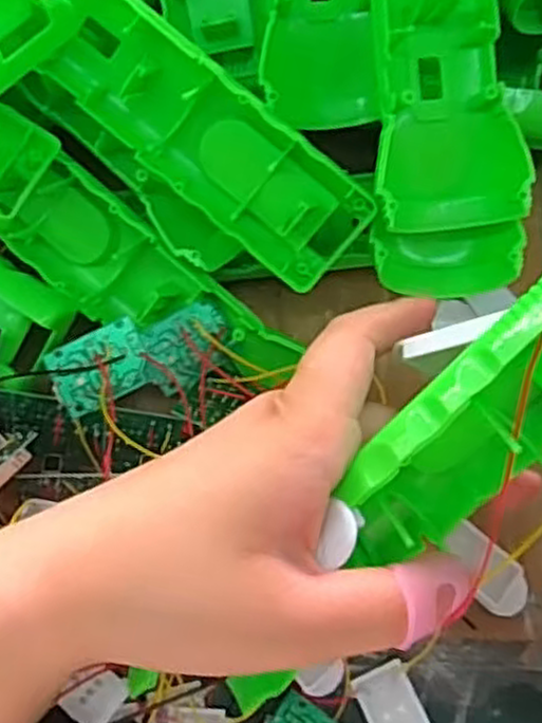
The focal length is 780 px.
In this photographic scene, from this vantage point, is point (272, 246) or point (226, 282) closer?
point (272, 246)

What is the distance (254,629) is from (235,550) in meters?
0.018

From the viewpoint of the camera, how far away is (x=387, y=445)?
7.92 inches

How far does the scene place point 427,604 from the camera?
18.9 centimetres

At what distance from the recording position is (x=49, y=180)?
28.4 cm

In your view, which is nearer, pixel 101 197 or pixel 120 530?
pixel 120 530

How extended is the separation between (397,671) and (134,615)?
14.0cm

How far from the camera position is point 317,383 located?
0.674 ft

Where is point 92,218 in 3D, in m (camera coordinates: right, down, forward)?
(-0.068, -0.054, 0.290)

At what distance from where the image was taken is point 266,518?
18.8cm

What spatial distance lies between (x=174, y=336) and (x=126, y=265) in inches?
1.32

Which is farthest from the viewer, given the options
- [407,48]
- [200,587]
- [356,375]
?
[407,48]

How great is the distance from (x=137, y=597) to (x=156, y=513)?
0.020 meters

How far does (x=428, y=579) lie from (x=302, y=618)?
0.109ft

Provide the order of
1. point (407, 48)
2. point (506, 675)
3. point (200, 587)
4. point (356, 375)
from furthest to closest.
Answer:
point (506, 675) > point (407, 48) > point (356, 375) > point (200, 587)

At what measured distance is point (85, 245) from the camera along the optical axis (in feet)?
0.969

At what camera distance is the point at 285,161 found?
27.1 centimetres

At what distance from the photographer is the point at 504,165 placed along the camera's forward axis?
10.40 inches

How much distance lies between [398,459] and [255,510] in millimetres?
39

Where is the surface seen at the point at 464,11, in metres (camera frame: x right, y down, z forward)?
(0.065, -0.118, 0.266)

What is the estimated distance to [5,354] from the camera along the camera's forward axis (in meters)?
0.284

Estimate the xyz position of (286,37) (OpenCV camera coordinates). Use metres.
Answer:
(0.005, -0.117, 0.282)
